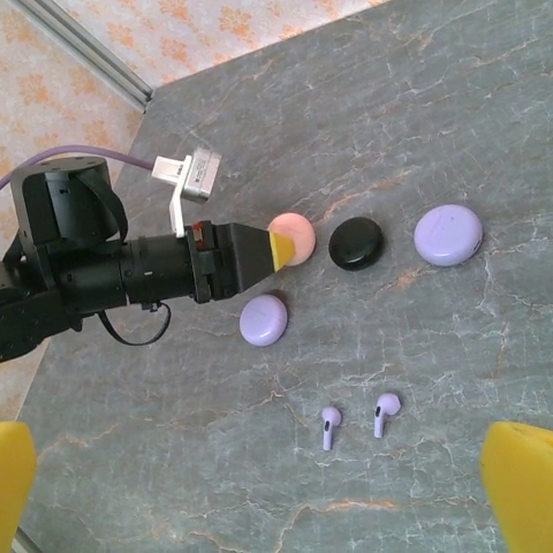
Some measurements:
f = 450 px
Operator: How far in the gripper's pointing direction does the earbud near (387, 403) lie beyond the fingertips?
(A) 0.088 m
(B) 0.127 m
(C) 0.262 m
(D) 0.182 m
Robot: (D) 0.182 m
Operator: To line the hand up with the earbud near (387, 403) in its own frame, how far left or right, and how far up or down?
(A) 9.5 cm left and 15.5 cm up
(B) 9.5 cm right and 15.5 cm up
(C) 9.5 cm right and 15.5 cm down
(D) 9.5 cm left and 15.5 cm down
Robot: (C) 9.5 cm right and 15.5 cm down
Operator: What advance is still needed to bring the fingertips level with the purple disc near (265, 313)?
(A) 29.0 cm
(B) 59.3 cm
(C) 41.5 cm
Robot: (A) 29.0 cm
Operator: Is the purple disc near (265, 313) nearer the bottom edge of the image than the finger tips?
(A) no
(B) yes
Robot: (A) no
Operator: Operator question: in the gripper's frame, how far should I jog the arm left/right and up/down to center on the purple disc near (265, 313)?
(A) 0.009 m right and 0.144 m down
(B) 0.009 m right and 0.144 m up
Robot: (A) 0.009 m right and 0.144 m down
